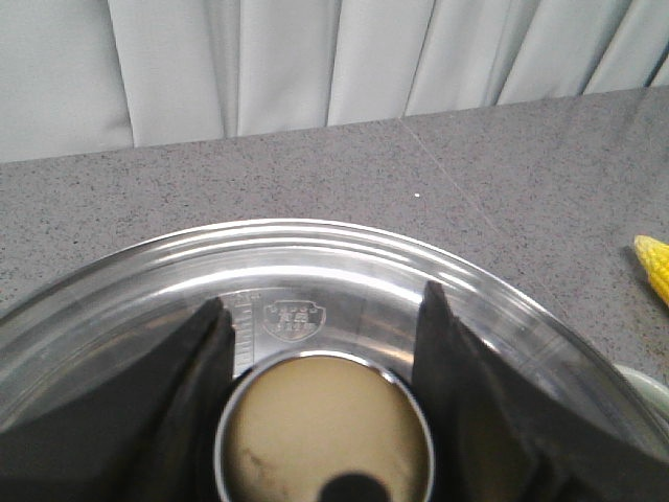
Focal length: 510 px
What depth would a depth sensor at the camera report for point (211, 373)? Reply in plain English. 100 mm or so.
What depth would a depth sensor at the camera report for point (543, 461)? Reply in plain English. 68 mm or so.
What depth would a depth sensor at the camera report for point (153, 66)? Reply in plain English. 419 mm or so.
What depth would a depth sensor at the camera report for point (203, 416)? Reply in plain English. 94 mm or so.
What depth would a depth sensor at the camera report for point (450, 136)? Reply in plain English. 549 mm or so.
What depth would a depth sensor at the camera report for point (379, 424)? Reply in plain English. 95 mm or so.
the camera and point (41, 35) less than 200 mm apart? No.
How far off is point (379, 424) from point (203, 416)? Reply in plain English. The distance is about 32 mm.
